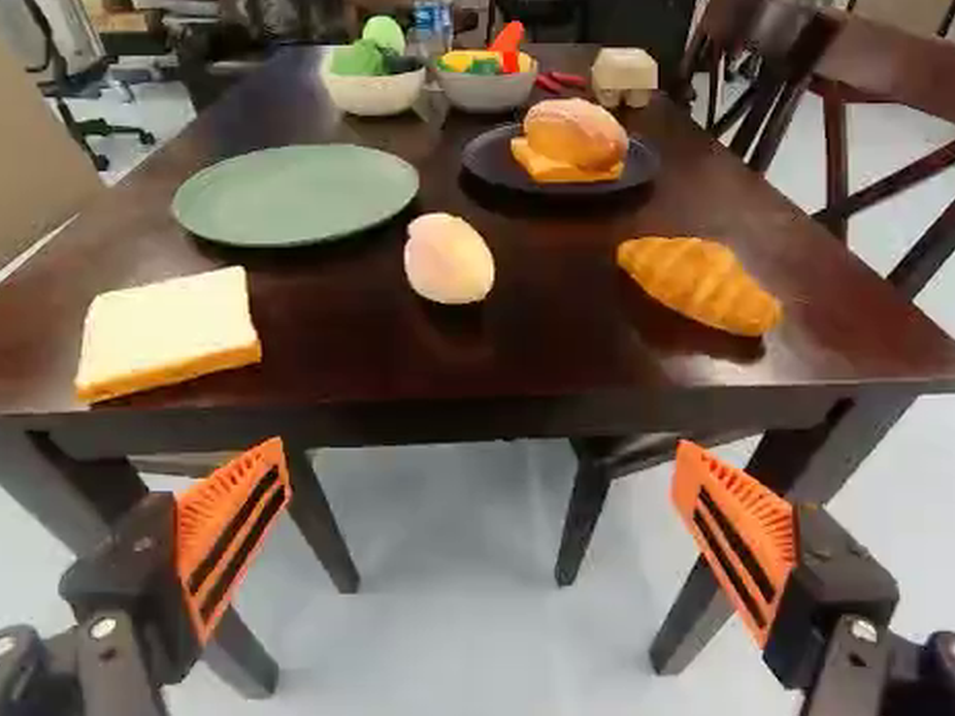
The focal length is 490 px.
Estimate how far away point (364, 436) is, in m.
0.35
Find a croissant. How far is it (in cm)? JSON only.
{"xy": [702, 285], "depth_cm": 36.8}
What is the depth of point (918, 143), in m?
2.82
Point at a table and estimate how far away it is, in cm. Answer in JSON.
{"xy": [555, 345], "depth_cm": 36.3}
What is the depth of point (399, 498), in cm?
105.0
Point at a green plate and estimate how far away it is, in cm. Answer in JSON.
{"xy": [291, 194], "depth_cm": 54.2}
